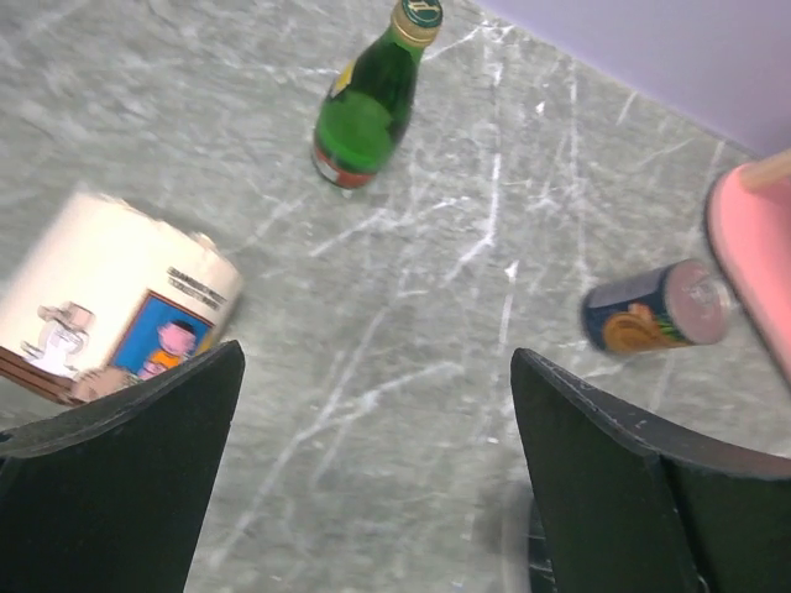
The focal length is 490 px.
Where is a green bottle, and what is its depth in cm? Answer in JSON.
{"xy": [366, 108], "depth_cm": 33.2}
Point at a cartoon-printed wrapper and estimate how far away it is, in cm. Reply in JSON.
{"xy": [119, 295], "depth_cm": 25.8}
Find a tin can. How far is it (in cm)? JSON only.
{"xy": [674, 305], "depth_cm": 39.6}
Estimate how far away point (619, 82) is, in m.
0.582
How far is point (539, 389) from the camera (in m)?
0.120
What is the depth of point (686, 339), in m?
0.397
